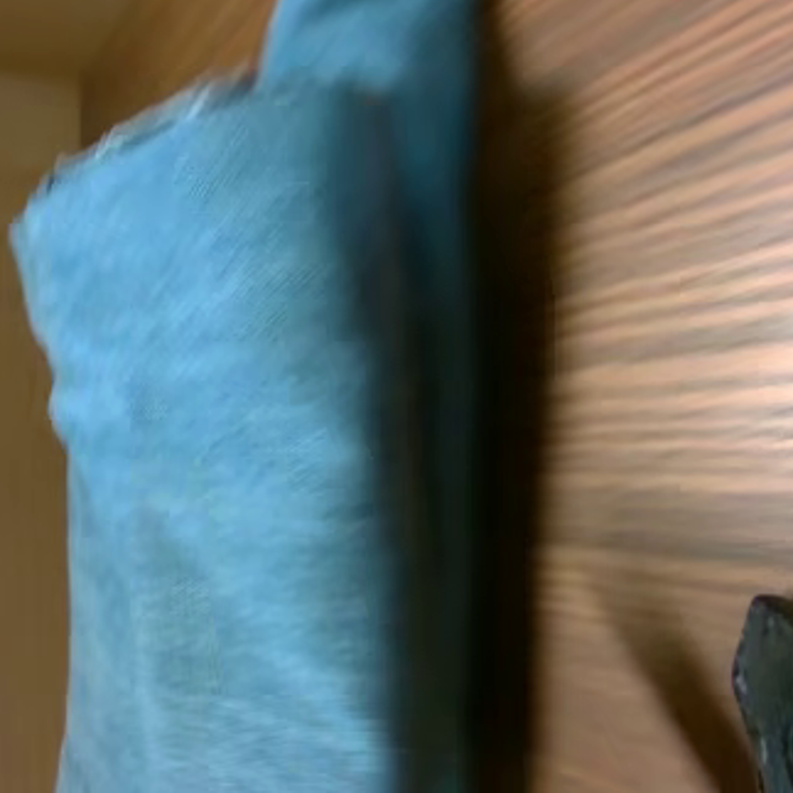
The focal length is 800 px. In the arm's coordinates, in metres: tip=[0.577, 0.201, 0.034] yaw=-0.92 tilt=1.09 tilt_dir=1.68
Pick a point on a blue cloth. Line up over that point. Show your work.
Blue cloth: pixel (276, 229)
Where the gripper would land: (616, 586)
Offset right in the image: about -0.024 m
Offset up in the image: about 0.052 m
Image right, in the arm's axes = (cos(yaw), sin(yaw)) = (cos(-0.92), sin(-0.92)) = (0.606, -0.796)
Image up, in the arm's axes = (-sin(yaw), cos(yaw)) = (0.796, 0.606)
Move = offset right * image right + offset up * image up = -0.024 * (0.606, -0.796) + 0.052 * (0.796, 0.606) = (0.027, 0.051) m
New position = tip + move = (0.577, 0.201) + (0.027, 0.051) = (0.604, 0.252) m
Length of the move = sqrt(0.027^2 + 0.051^2) = 0.058 m
Already lined up (within 0.02 m)? 0.058 >= 0.02, so no
